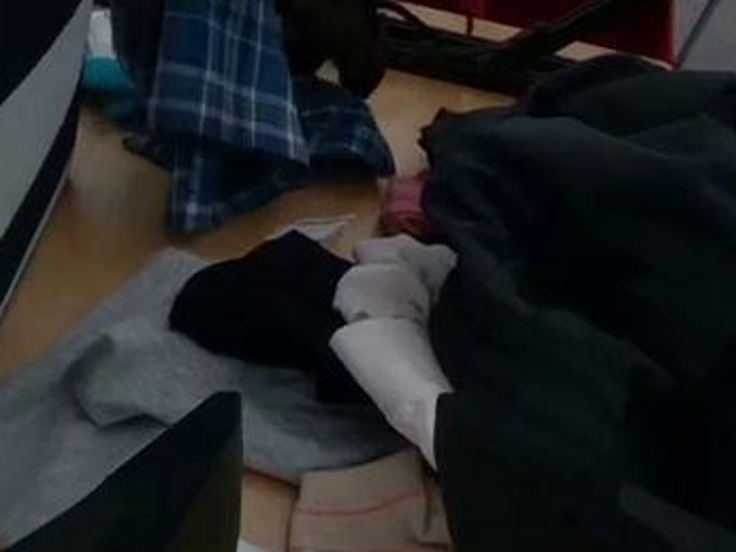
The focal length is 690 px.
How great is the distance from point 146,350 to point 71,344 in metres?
0.04

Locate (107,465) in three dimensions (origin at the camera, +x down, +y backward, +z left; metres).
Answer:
(0.079, -0.273, 0.108)

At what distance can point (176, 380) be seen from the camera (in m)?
0.29

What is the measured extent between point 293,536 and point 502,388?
0.353 ft

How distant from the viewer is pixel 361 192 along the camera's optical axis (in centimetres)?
47.2

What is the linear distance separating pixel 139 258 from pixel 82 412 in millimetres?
113

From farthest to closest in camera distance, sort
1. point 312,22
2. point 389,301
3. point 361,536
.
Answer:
point 312,22
point 389,301
point 361,536

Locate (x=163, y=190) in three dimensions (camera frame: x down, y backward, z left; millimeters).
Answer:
(-54, -429, 130)

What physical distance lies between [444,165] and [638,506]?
0.791 feet

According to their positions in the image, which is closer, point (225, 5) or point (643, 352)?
point (643, 352)

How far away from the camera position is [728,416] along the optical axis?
275mm

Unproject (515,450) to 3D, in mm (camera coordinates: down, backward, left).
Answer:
(21, -85, -17)

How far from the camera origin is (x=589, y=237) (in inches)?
11.26

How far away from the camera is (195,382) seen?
0.29 meters

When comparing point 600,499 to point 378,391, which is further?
point 378,391

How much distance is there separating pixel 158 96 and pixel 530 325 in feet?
0.70

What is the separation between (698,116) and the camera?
0.29m

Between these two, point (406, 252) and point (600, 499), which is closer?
point (600, 499)

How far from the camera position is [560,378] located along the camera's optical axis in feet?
0.96

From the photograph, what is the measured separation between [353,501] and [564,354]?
10.5 cm

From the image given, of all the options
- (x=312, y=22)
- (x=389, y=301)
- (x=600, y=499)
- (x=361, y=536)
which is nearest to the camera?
(x=600, y=499)

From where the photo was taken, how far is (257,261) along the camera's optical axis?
344mm

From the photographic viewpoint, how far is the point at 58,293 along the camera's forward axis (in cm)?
34.2
